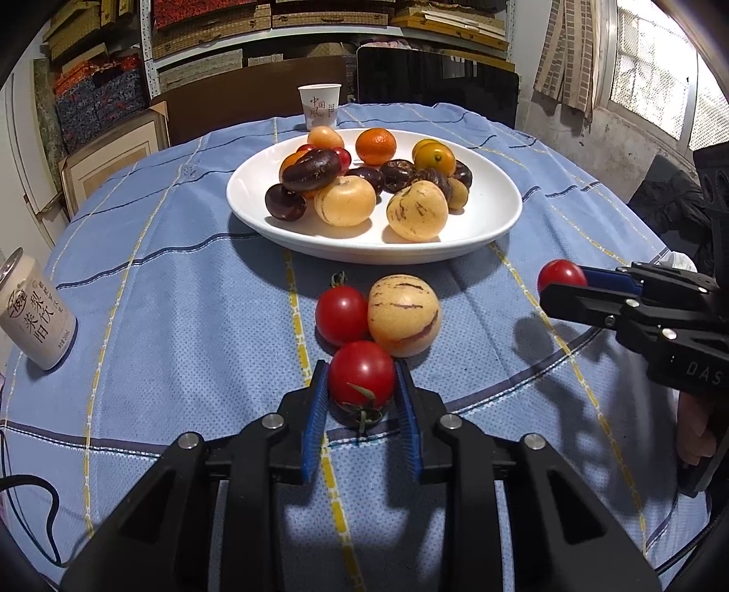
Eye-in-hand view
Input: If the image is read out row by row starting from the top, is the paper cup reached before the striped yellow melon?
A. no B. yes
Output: B.
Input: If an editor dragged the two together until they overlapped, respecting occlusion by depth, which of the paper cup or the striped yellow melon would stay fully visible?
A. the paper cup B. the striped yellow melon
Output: B.
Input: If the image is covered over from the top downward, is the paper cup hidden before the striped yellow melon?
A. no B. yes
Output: B.
